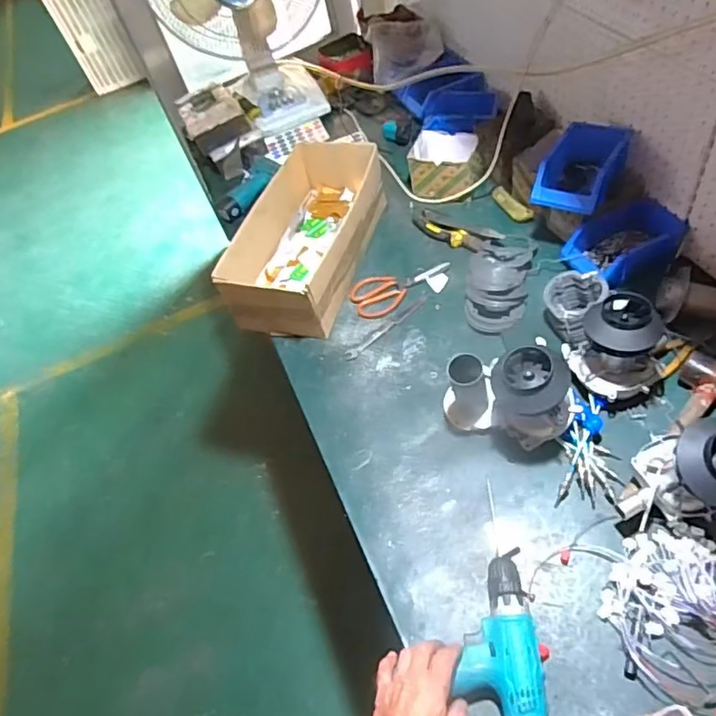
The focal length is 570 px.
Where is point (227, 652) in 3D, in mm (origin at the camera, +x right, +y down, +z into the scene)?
(-334, 758, 1471)

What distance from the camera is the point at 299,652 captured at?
1.439m

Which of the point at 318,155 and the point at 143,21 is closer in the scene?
the point at 318,155

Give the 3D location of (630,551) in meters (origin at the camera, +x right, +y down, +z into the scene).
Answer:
(0.361, 0.256, 0.733)

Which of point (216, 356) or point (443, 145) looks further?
point (216, 356)

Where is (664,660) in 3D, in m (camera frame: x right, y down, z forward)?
(0.367, 0.361, 0.658)

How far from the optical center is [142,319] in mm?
2362

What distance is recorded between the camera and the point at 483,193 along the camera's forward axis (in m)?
1.253

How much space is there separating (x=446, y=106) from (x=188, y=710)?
1.604 metres

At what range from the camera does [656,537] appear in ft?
2.411

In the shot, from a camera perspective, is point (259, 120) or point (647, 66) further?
point (259, 120)

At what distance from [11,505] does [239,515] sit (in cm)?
75.3

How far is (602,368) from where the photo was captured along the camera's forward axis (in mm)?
856

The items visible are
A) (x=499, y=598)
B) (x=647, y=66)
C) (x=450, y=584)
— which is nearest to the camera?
(x=499, y=598)

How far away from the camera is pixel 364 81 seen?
1.607 metres

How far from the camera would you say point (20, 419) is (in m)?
2.100

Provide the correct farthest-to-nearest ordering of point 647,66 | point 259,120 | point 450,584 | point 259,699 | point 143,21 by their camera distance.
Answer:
point 143,21 > point 259,120 > point 259,699 > point 647,66 > point 450,584

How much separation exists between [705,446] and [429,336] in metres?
0.501

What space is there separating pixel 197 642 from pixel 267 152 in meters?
1.297

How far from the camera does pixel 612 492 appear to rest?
78.6cm

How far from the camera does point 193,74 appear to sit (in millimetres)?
1961

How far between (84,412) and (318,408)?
144.7 cm

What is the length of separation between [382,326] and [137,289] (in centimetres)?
166.6
